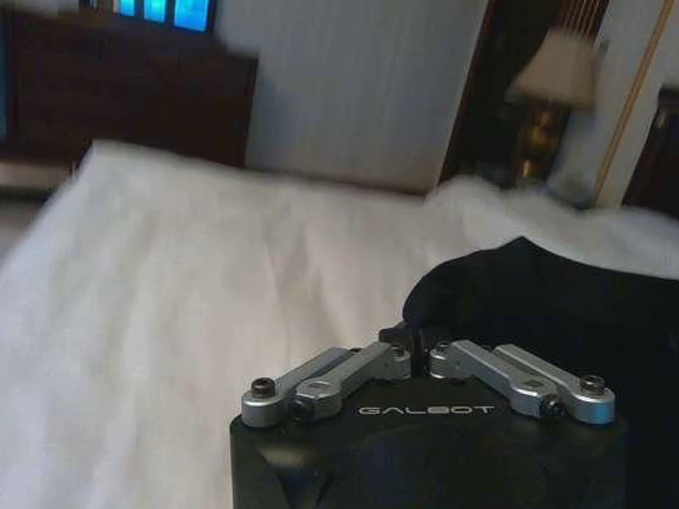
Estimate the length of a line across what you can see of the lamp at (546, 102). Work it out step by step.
True size ≈ 61.9 cm
Opposite edges: (516, 149), (588, 38)
Apparent size = √((588 - 516)² + (149 - 38)²) = 132 px
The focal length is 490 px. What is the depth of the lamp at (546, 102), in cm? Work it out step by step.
Distance from the camera = focal length · true size / apparent size = 490 · 61.9 / 132 = 229.8 cm
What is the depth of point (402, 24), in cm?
334.8
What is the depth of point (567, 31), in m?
2.694
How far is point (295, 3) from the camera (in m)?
3.069
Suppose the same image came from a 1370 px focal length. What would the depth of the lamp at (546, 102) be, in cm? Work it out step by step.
Distance from the camera = focal length · true size / apparent size = 1370 · 61.9 / 132 = 642.4 cm
